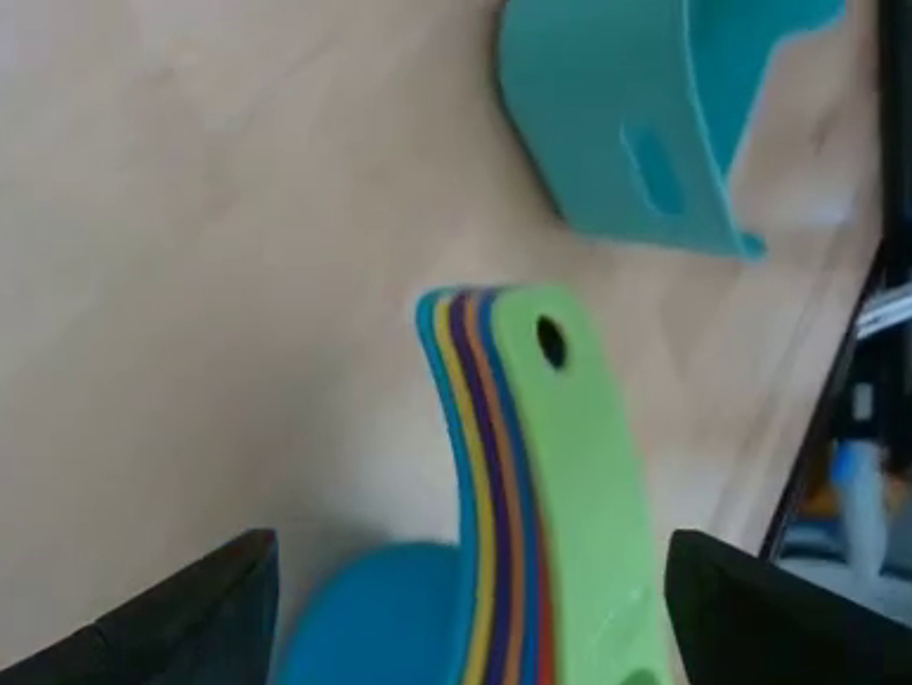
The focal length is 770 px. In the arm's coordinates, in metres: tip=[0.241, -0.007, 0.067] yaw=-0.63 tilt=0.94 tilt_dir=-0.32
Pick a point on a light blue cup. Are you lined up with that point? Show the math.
Light blue cup: at (594, 112)
Spot straight below the gripper: (162, 500)
Gap right in the picture: about 0.108 m
Gap up in the picture: about 0.093 m
Picture right, in the arm's axes = (cos(yaw), sin(yaw)) = (cos(-0.63), sin(-0.63)) = (0.808, -0.589)
Picture up, in the arm's axes = (-sin(yaw), cos(yaw)) = (0.589, 0.808)
Move = gap right * picture right + gap up * picture up = 0.108 * (0.808, -0.589) + 0.093 * (0.589, 0.808) = (0.142, 0.012) m
Target = tip + move = (0.241, -0.007) + (0.142, 0.012) = (0.383, 0.005) m
Length of the move = sqrt(0.142^2 + 0.012^2) = 0.143 m
Lined up (within 0.02 m)? 0.143 >= 0.02, so no
